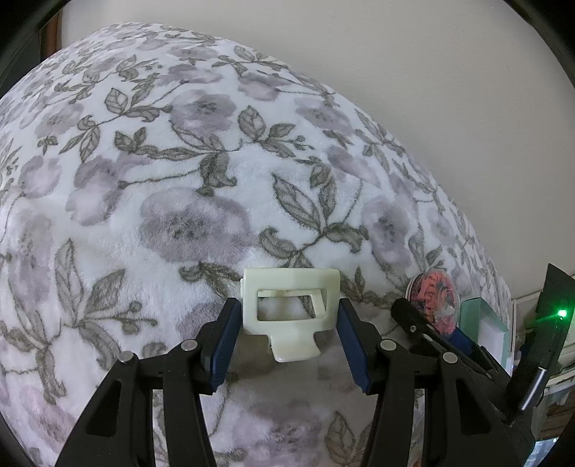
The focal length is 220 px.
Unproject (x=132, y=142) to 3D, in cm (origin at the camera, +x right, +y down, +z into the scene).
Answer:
(-12.3, -8.3, 12.9)

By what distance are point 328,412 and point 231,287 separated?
11.2cm

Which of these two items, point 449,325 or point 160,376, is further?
point 449,325

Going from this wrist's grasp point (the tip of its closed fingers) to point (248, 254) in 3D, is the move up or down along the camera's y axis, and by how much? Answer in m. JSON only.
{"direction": "up", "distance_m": 0.030}

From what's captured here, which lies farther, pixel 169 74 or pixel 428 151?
pixel 428 151

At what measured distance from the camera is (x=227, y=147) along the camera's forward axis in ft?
0.53

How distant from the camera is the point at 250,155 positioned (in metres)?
0.17

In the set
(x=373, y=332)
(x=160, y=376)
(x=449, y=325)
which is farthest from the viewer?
(x=449, y=325)

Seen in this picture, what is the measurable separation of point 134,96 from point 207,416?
274 mm

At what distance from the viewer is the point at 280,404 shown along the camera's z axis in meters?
0.11

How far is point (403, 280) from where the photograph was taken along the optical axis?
187 millimetres

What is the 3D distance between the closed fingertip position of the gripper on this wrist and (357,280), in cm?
6.6

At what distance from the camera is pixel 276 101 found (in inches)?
8.05

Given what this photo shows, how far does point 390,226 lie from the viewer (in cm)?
20.1

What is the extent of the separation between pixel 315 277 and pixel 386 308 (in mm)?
97

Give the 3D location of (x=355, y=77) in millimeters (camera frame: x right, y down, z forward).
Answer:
(102, -251, 245)

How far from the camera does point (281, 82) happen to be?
224mm

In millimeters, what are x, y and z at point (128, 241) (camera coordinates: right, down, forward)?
(-97, -4, 110)

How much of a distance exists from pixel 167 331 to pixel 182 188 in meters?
0.09

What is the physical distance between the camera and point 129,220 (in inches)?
4.50

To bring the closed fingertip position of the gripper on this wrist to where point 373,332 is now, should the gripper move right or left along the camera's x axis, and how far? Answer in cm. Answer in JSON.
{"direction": "right", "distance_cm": 3.8}

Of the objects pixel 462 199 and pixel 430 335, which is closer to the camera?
pixel 430 335

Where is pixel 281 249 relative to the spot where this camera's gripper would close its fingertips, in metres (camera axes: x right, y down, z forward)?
(-0.003, -0.033, 0.019)

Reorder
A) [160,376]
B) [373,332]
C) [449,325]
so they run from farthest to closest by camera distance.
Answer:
[449,325]
[373,332]
[160,376]

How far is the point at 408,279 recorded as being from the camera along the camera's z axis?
190 millimetres

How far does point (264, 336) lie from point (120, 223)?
11.5cm

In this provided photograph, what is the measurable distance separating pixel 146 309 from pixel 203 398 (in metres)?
0.06
